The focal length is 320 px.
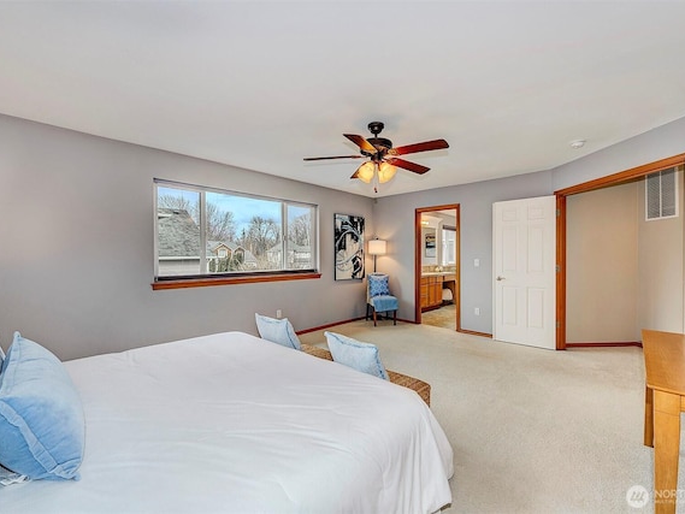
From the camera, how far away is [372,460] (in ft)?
3.86

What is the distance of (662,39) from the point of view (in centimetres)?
171

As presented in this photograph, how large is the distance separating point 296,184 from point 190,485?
445cm

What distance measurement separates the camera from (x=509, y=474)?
1855 millimetres

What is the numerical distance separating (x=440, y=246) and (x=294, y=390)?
24.5ft

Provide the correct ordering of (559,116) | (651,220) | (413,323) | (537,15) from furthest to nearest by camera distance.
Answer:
(413,323), (651,220), (559,116), (537,15)

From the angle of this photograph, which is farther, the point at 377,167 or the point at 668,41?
the point at 377,167

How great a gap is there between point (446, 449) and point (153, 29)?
266 cm

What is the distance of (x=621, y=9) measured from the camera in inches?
59.4

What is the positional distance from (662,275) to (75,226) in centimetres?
658

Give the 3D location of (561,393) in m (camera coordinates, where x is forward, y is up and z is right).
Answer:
(2.90, -1.26, 2.02)

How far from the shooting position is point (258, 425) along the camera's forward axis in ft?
4.13

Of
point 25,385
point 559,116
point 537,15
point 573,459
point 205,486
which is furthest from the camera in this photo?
point 559,116

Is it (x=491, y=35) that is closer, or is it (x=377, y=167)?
(x=491, y=35)

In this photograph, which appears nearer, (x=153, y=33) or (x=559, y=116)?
(x=153, y=33)

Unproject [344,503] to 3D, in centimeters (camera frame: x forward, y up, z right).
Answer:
(104, -80, 1)

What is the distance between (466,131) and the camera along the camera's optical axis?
301 centimetres

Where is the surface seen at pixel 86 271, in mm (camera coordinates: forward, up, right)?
(3160, -140, -2457)

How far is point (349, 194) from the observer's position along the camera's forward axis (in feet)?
19.3

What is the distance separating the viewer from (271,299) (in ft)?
15.3

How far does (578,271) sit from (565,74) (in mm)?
3286

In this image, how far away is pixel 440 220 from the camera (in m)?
8.23

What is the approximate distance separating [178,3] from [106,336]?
307cm
